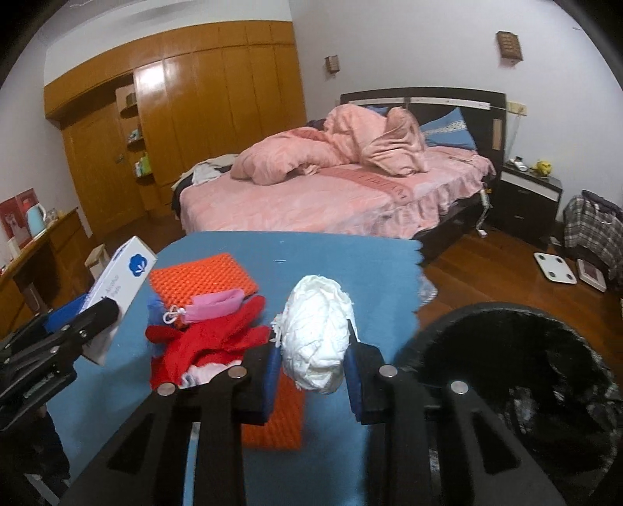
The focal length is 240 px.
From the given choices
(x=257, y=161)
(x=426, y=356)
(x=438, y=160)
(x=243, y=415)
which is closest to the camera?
(x=243, y=415)

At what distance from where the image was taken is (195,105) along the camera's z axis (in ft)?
7.292

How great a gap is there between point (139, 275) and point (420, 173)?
1151 mm

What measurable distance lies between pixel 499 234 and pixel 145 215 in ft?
13.379

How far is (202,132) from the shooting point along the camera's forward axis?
8.096 feet

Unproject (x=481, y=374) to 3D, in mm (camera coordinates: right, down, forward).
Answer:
(237, 152, 245)

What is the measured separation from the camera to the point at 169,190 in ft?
8.421

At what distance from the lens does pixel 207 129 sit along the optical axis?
8.156ft

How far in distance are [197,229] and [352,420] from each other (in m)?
0.868

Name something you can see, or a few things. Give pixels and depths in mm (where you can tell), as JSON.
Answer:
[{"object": "blue-clothed table", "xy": [343, 257], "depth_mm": 401}, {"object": "black bin", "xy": [518, 374]}, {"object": "crumpled white paper wad", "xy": [315, 335], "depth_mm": 96}]

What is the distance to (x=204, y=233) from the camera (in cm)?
58.6

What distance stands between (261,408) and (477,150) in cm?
213.8

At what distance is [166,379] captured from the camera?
0.203 metres

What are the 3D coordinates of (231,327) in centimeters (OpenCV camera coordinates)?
(-8.4, 6.5, 23.5)

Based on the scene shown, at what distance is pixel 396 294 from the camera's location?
0.314m

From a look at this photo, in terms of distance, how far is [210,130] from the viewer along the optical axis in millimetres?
2512

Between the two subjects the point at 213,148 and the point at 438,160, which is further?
the point at 213,148

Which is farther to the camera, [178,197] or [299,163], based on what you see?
[178,197]
